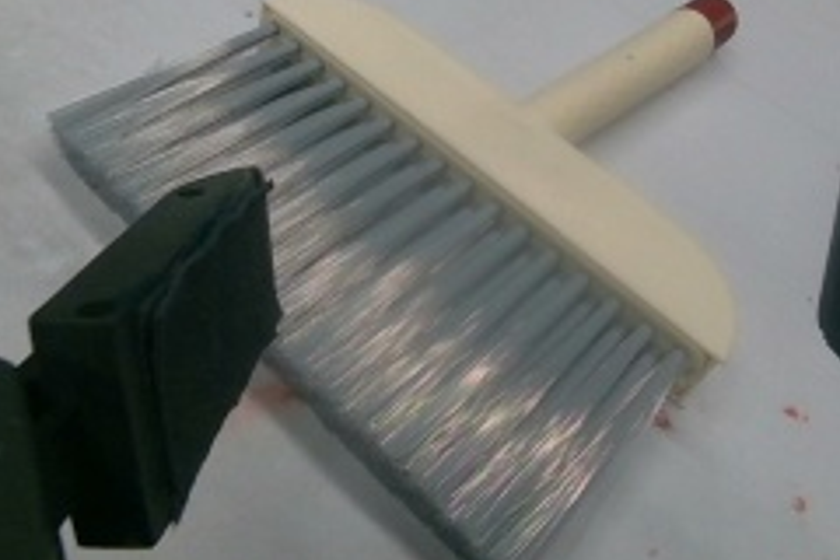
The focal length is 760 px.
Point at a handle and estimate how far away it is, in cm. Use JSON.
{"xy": [607, 89], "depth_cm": 24.7}
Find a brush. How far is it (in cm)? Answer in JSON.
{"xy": [509, 306], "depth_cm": 17.8}
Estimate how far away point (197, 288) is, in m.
0.077
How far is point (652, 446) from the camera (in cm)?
17.9
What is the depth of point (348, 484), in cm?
15.2
